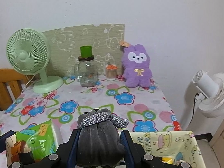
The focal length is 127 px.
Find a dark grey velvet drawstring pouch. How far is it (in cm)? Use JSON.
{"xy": [99, 145], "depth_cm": 9.9}
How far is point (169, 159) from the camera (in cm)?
21.4
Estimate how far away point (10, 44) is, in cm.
39.5
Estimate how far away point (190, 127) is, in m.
0.941
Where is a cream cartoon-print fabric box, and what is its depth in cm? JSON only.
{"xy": [198, 151], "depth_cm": 16.9}
